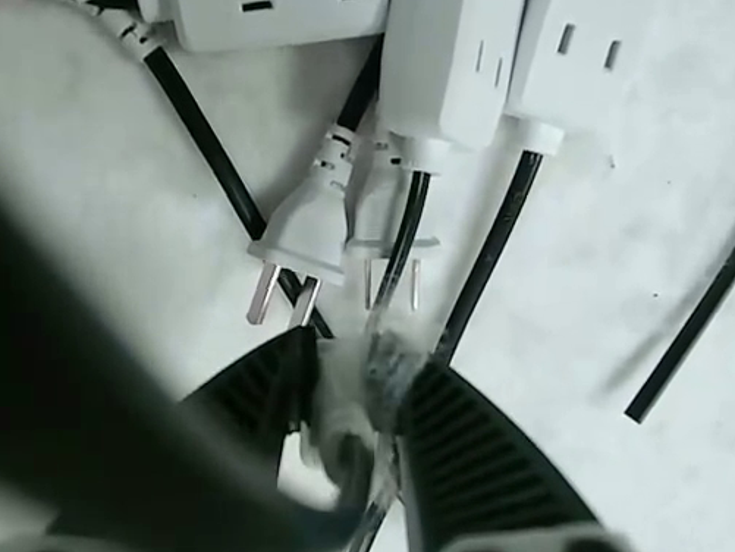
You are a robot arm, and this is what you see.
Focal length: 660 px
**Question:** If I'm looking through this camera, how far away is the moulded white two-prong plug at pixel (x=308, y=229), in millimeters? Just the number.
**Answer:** 161

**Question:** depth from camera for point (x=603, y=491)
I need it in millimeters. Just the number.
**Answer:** 203

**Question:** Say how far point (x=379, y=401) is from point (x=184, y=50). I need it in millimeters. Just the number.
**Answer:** 100

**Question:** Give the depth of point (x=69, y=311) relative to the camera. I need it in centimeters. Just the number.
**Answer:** 17.1

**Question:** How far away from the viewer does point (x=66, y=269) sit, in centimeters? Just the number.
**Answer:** 16.9

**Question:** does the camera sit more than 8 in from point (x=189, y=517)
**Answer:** No.

